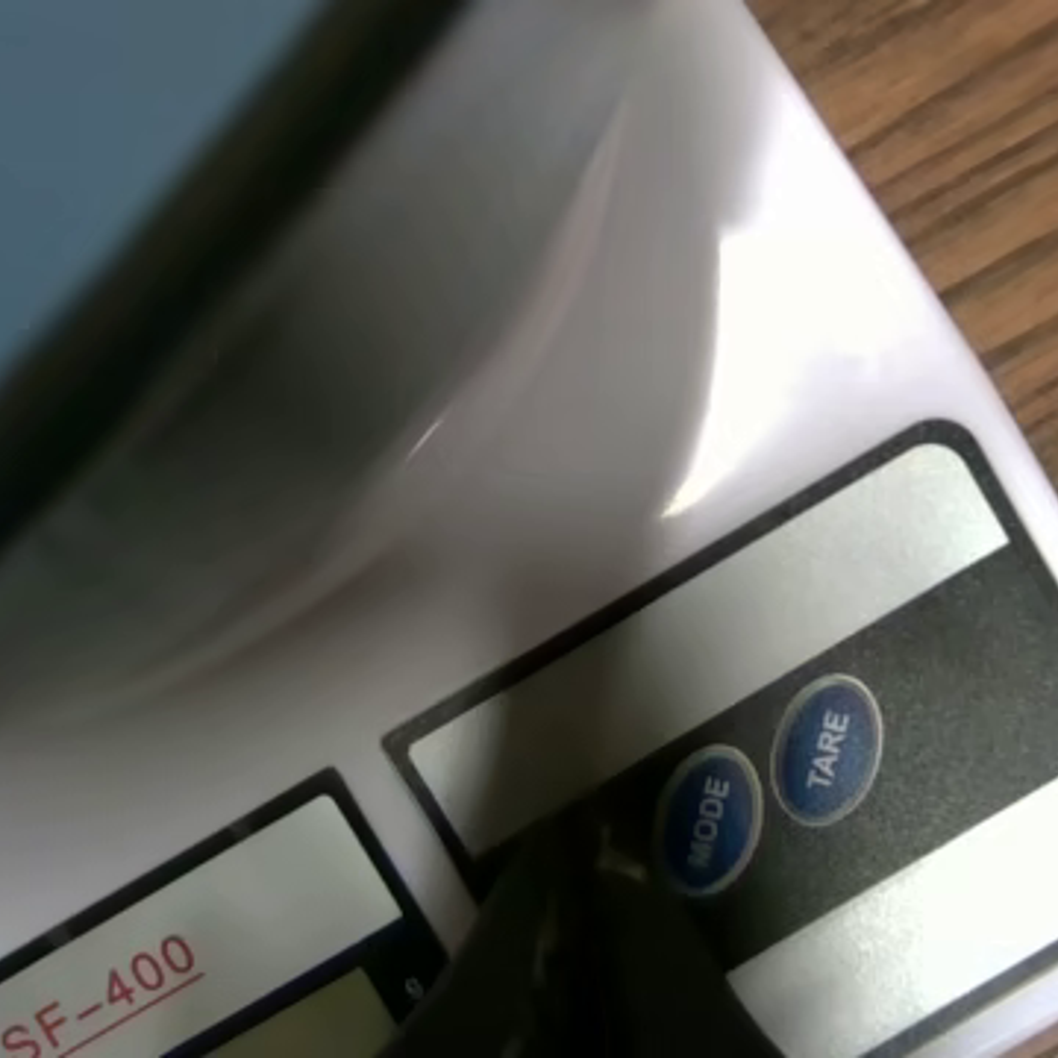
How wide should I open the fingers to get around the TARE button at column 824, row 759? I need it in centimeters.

1.1 centimeters

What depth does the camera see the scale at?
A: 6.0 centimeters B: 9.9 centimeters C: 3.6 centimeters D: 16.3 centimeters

B: 9.9 centimeters

